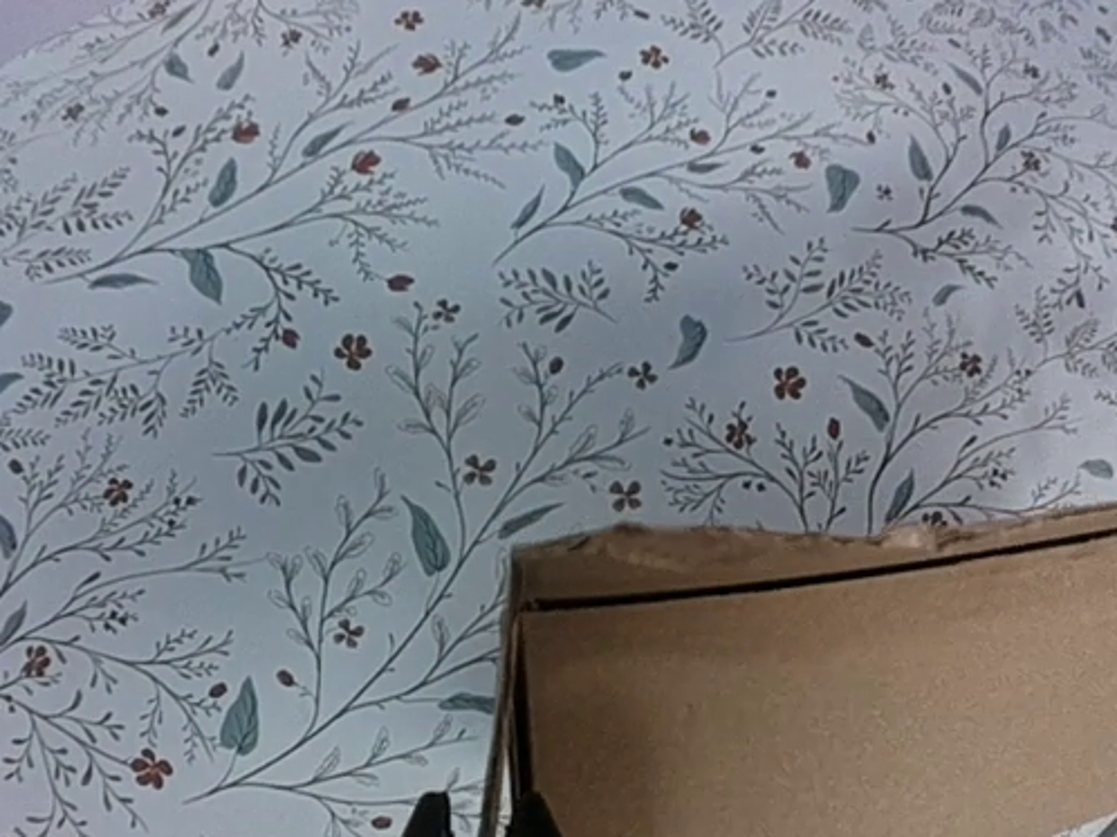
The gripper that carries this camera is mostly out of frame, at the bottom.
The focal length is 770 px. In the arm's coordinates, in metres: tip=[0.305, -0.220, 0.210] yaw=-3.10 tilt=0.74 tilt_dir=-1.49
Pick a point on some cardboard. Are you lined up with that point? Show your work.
Cardboard: at (759, 723)
Where the gripper would land if lowered vertically: (500, 721)
Gap right in the picture ≈ 0.047 m
Gap up in the picture ≈ 0.011 m
Picture right, in the arm's axes = (cos(yaw), sin(yaw)) = (cos(-3.10), sin(-3.10)) = (-0.999, -0.042)
Picture up, in the arm's axes = (-sin(yaw), cos(yaw)) = (0.042, -0.999)
Move = gap right × picture right + gap up × picture up = 0.047 × (-0.999, -0.042) + 0.011 × (0.042, -0.999) = (-0.046, -0.013) m
Target = tip + move = (0.305, -0.220) + (-0.046, -0.013) = (0.259, -0.233) m
Distance to move = √((-0.046)² + (-0.013)²) = 0.048 m
Lined up (within 0.02 m)? 0.048 ≥ 0.02, so no
